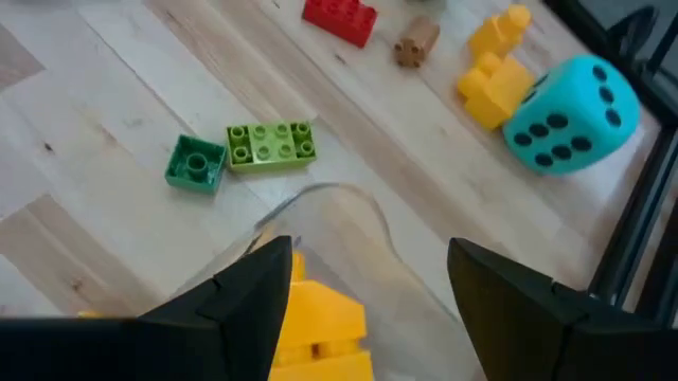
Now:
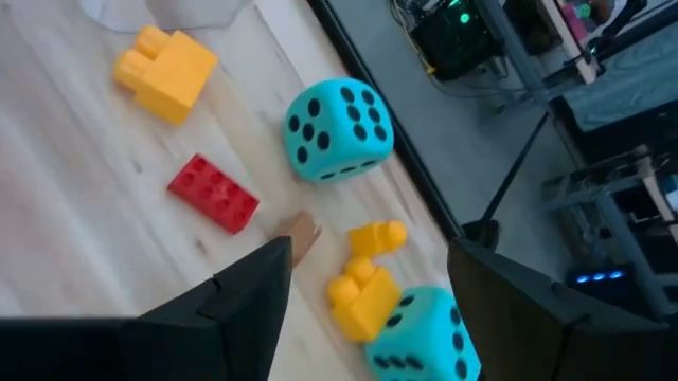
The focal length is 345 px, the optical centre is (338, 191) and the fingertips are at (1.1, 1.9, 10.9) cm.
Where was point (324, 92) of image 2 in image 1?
out of view
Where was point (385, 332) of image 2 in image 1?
[521, 107]
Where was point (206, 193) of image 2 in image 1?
[333, 9]
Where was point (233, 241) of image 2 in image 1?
[363, 54]
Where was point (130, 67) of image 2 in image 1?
out of view
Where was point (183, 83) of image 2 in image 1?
out of view
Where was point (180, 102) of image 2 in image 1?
out of view
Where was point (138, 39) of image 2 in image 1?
out of view
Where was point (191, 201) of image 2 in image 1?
[322, 26]
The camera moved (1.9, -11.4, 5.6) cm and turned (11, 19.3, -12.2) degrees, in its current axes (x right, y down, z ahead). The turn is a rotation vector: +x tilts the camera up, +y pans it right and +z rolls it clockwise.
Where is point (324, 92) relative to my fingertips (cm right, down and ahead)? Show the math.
In image 1: out of view, so can't triangulate
Estimated depth ~ 31.0 cm
Right of the camera = (x - centre x) * depth / focal length = (324 - 338) * 31.0 / 345 = -1.3 cm
Down from the camera = (y - centre y) * depth / focal length = (92 - 191) * 31.0 / 345 = -8.9 cm
Offset = (right, down, depth) - fingertips = (-1.3, -8.9, 31.0) - (1.1, 1.9, 10.9) = (-2.4, -10.8, 20.1) cm
Between the fingers? no
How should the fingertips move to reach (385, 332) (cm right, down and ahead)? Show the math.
In image 1: (521, 107)
Lens distortion: small
Without the rotation = (521, 107) rotated by (-11, -19.3, 12.2) degrees = (394, 204)
Disparity in y = 204 - 332 = -128 px
Pixels from centre = 204 - 191 = 13 px
Depth = (focal length * move down - pixels from centre * move ahead) / disparity = (345 * (-11.4) - 13 * 5.6) / (-128) = (-3933 - 72.8) / (-128) = -4005.8 / (-128) = 31.3 cm
Right of the camera = (x - centre x) * depth / focal length = (385 - 338) * 31.3 / 345 = 4.3 cm
Down from the camera = (y - centre y) * depth / focal length = (332 - 191) * 31.3 / 345 = 12.8 cm
Offset = (right, down, depth) - fingertips = (4.3, 12.8, 31.3) - (1.1, 1.9, 10.9) = (3.2, 10.9, 20.4) cm
Between the fingers? no
